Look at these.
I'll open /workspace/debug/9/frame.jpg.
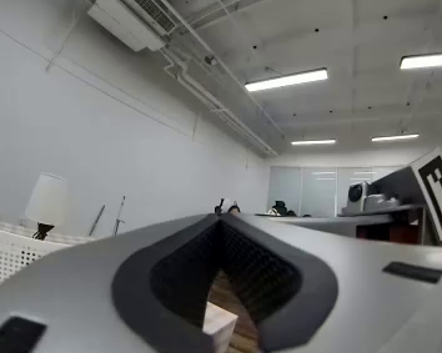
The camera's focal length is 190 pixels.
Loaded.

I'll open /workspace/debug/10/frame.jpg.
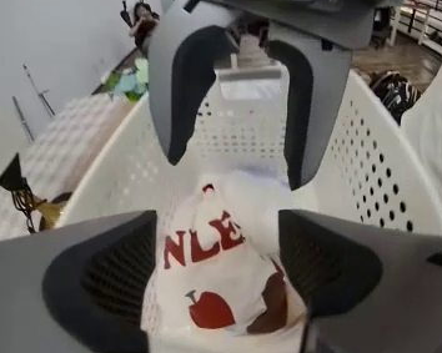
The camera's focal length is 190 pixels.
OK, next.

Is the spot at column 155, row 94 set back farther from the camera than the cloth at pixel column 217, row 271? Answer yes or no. No.
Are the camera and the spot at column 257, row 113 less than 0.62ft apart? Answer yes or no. No.
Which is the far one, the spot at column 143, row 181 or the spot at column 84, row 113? spot at column 84, row 113
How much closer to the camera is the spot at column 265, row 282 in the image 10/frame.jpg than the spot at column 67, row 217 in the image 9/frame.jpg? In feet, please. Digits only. 5.3
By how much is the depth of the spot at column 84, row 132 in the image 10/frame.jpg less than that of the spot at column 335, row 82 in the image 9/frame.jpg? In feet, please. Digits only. 7.3
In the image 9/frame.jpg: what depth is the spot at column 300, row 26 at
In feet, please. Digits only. 6.0
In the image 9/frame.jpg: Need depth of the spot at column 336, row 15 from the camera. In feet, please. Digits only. 5.1
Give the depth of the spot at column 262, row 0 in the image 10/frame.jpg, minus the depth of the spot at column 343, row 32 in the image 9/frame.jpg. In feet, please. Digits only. -5.6
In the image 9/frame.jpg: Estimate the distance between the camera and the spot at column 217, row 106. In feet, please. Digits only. 10.5
